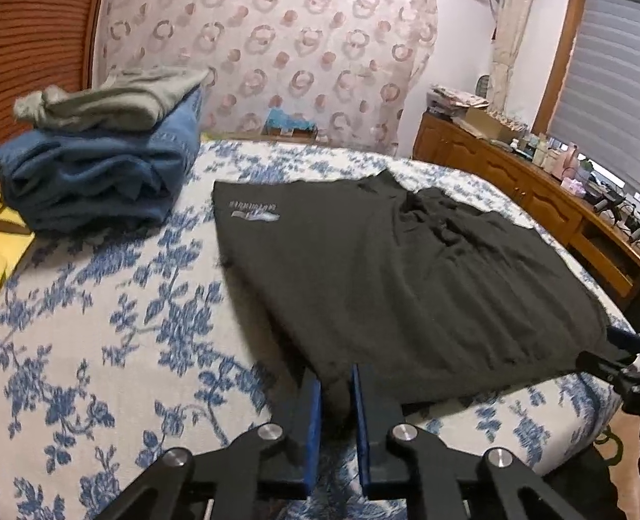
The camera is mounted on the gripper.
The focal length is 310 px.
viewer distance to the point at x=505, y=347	0.180 meters.
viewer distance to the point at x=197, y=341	0.153 meters.
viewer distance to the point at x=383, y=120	2.067 meters.
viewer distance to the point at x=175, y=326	0.158 meters.
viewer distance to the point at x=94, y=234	0.209 meters.
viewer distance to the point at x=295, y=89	1.861 meters.
